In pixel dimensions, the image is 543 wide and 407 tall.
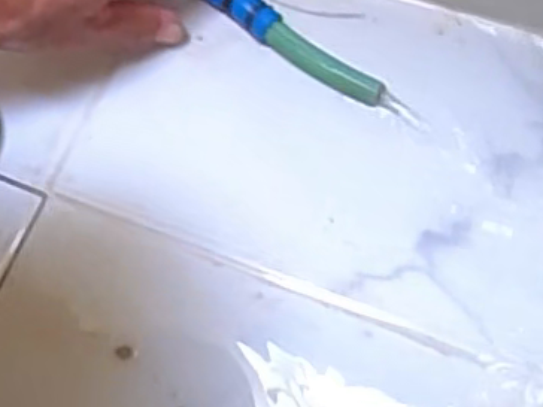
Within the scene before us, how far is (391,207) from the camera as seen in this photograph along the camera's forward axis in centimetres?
46.0

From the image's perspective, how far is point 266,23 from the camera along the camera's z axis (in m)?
0.49

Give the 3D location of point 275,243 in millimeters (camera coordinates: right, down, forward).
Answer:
(2, 22, 461)

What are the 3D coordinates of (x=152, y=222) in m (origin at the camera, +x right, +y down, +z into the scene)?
(-0.064, 0.011, 0.472)

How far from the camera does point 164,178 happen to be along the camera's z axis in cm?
48.2

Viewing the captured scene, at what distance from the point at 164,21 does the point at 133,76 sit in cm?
4.0

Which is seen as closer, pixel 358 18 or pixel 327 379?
pixel 327 379

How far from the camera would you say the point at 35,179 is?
486mm

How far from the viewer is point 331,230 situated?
0.46 metres

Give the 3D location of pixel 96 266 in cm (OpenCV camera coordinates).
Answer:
(-9.3, 3.4, 46.7)

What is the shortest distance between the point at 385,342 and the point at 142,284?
0.433ft

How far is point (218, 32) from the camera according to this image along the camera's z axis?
0.51 metres

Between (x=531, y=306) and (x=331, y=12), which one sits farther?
(x=331, y=12)

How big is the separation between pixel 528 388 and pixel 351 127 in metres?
0.17

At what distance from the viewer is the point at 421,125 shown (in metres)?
0.47

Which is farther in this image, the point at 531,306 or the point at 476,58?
the point at 476,58

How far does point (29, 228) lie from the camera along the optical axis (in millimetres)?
479

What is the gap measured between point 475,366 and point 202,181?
17.8cm

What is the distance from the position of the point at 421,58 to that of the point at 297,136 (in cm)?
8.2

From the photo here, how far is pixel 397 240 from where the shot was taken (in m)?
0.45

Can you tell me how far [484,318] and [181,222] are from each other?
16.9 centimetres
